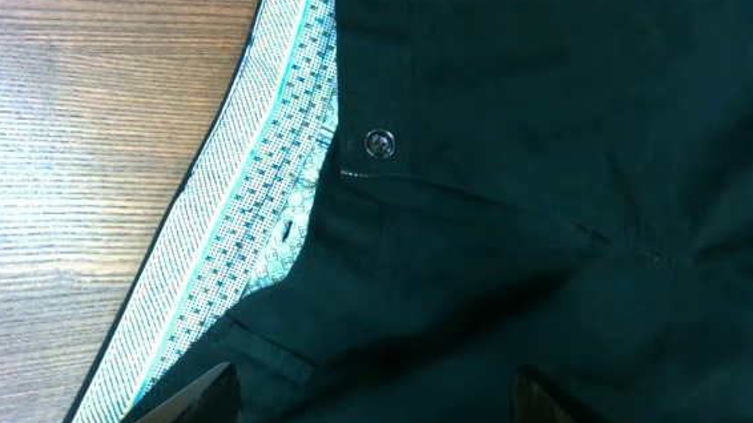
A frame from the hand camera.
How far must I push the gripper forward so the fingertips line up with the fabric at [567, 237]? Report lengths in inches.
5.7
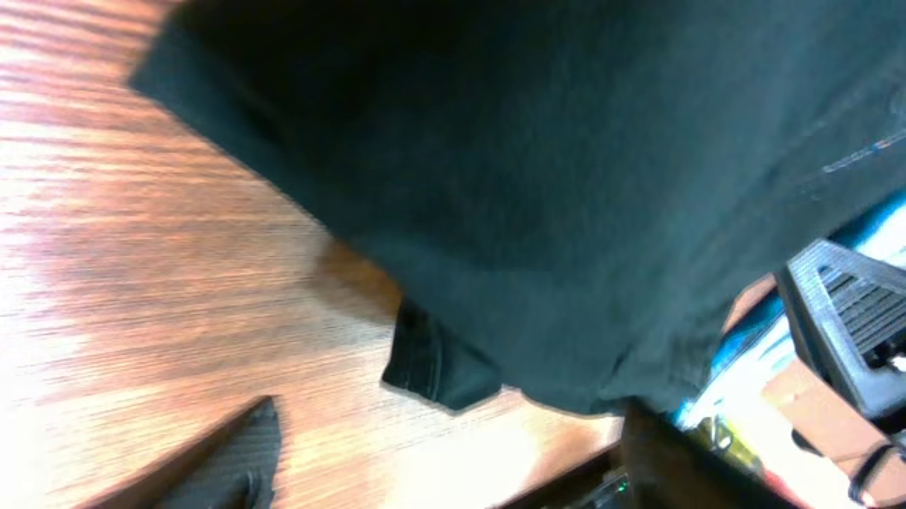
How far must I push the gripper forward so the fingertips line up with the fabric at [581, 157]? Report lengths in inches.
1.2
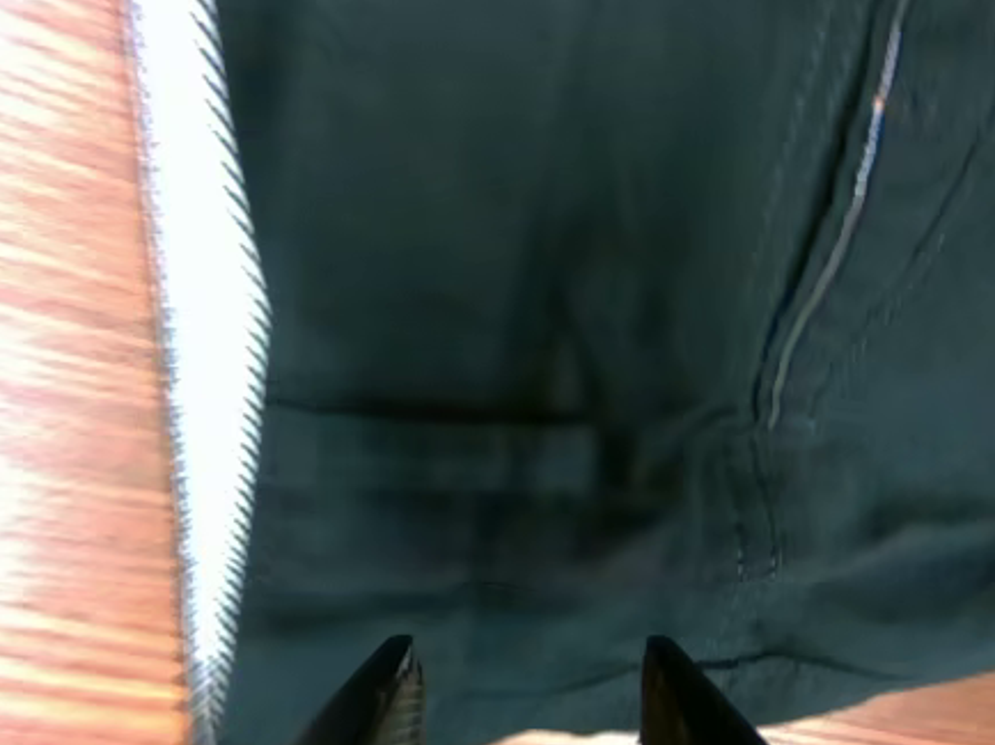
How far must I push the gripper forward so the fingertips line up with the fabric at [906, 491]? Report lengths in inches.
4.0
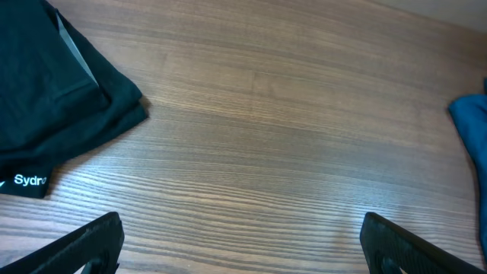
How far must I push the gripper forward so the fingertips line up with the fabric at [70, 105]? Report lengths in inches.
9.0
